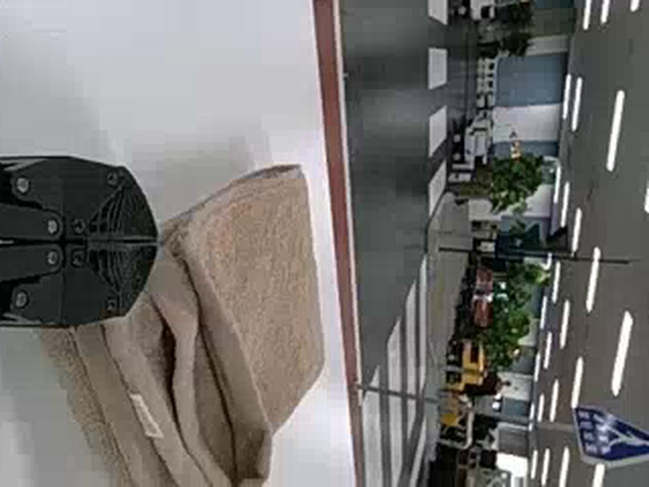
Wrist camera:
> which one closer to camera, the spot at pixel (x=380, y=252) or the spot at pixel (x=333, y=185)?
The spot at pixel (x=333, y=185).
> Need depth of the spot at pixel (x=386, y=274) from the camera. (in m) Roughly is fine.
4.4 metres.
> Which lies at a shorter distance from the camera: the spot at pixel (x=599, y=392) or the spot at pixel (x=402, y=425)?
The spot at pixel (x=402, y=425).
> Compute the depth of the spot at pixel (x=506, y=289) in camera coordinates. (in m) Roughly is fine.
12.8 metres.
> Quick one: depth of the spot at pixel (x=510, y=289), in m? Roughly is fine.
12.7 metres.
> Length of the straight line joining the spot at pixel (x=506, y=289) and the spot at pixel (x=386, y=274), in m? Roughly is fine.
9.5 metres.
